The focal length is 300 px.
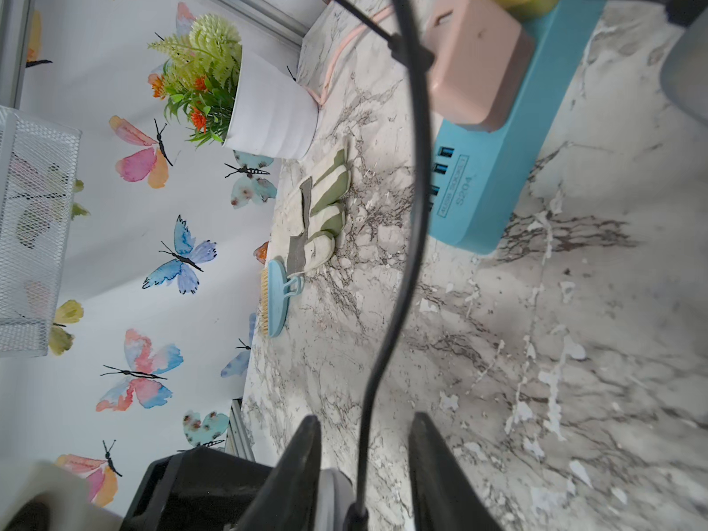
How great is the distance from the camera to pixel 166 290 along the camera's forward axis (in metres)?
0.576

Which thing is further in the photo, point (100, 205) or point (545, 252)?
point (100, 205)

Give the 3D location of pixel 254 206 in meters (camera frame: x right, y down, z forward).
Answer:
(-0.212, -0.118, 0.633)

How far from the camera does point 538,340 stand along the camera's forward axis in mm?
149

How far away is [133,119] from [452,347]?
623mm

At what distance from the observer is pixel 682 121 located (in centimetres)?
11.4

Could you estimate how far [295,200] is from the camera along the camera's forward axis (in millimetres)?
454

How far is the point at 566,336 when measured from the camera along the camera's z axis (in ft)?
0.455

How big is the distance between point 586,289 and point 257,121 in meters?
0.397

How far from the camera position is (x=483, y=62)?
0.124 meters

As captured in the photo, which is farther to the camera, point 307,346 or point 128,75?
point 128,75

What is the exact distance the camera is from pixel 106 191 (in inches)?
20.22

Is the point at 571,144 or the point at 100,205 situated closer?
the point at 571,144

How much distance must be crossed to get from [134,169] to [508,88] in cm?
61.0

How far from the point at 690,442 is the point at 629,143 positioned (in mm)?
110

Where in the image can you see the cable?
(418, 161)

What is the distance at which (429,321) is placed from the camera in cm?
21.1

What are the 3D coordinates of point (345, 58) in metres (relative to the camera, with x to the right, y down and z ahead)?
(-0.011, -0.252, 0.387)
